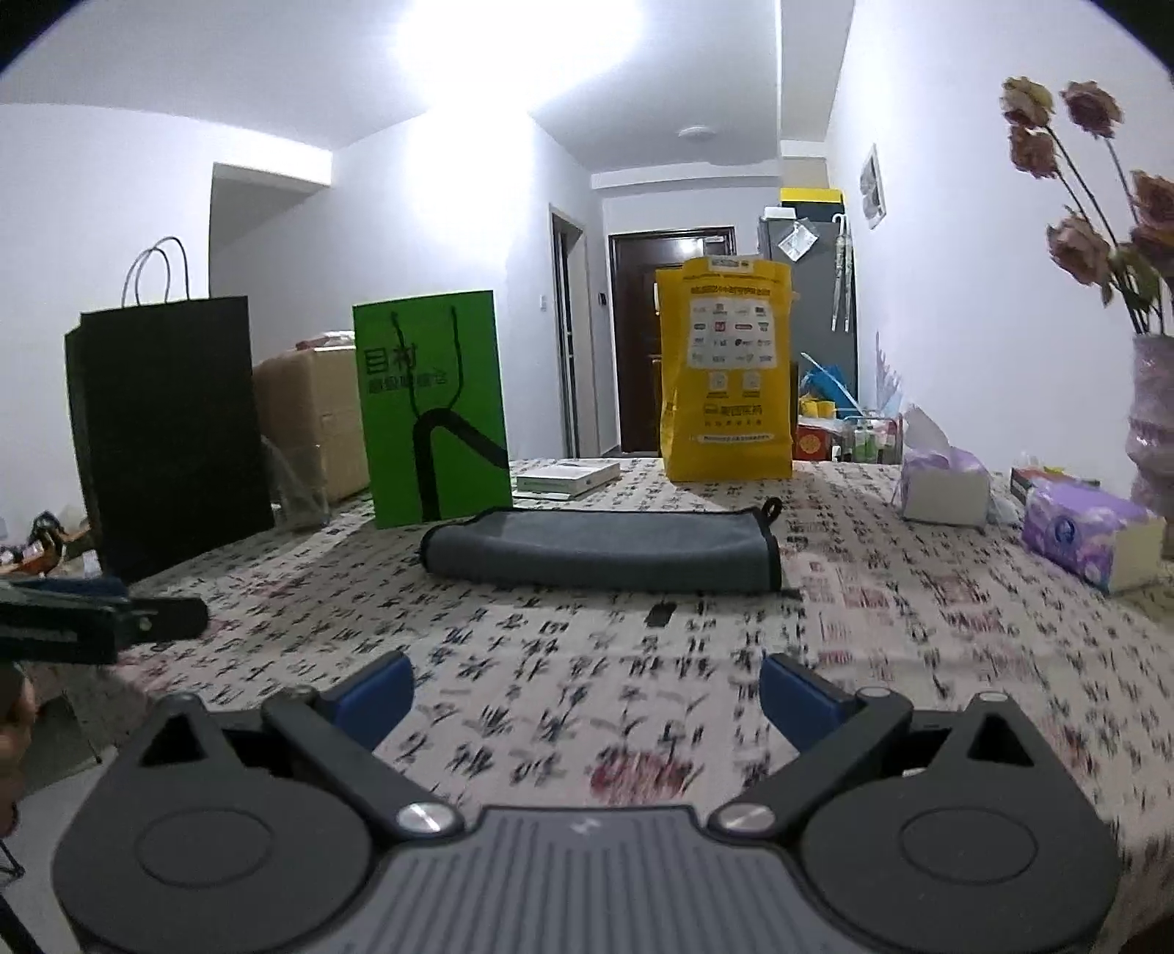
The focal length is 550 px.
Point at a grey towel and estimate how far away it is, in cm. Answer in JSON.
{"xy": [610, 547], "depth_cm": 43.0}
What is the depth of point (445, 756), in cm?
24.0
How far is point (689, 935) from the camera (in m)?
0.038
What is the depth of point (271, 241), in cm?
316.8
